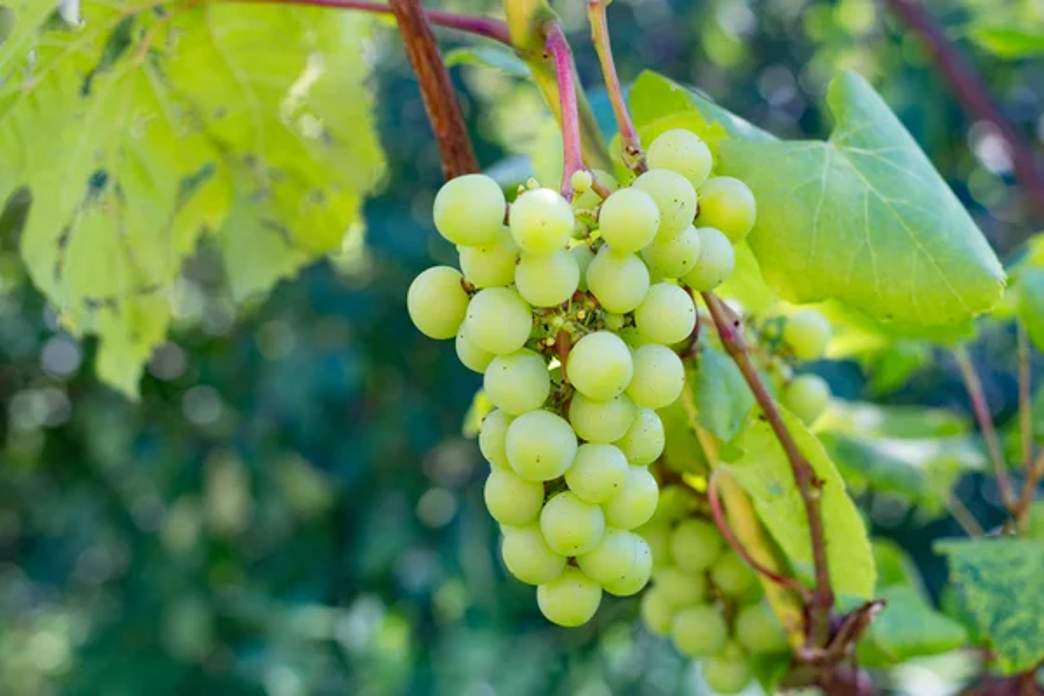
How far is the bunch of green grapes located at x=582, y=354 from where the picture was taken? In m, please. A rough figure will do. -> 0.36
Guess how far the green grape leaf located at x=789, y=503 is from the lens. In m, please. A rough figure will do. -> 0.45
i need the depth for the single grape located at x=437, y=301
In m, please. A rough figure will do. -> 0.38
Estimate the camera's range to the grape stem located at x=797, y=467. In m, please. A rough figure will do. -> 0.44
